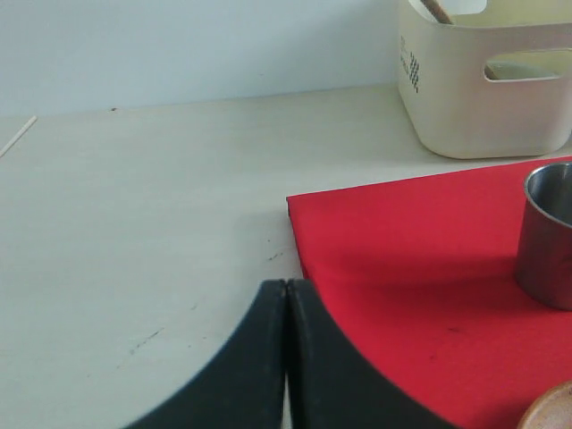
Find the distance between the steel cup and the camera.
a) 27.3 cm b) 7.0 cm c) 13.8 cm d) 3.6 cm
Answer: a) 27.3 cm
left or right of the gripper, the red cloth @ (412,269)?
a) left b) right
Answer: b) right
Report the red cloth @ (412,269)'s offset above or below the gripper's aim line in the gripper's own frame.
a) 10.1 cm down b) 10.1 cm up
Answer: a) 10.1 cm down
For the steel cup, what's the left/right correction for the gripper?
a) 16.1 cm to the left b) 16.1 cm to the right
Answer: b) 16.1 cm to the right
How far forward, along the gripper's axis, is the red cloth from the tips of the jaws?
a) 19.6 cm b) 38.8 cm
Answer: a) 19.6 cm
